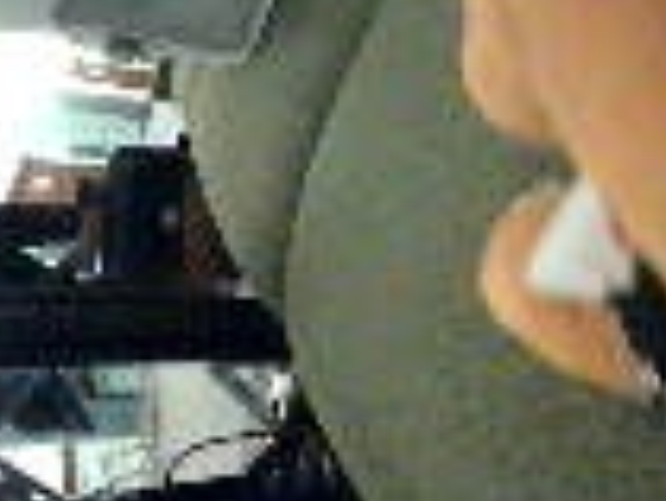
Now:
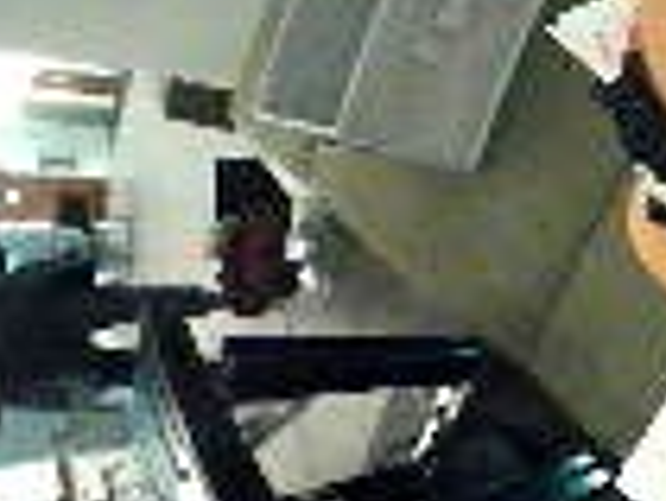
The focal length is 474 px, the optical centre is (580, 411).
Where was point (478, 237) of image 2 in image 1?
[245, 138]
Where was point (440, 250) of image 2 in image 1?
[222, 170]
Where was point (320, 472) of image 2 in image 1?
hidden
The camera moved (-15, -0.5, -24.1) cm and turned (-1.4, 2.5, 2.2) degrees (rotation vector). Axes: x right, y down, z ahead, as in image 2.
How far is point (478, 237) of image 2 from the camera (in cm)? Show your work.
In image 1: (245, 138)
Lens distortion: too large to triangulate
Depth ≈ 49.1 cm
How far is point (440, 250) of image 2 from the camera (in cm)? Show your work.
In image 1: (222, 170)
Lens distortion: too large to triangulate
Depth ≈ 52.4 cm
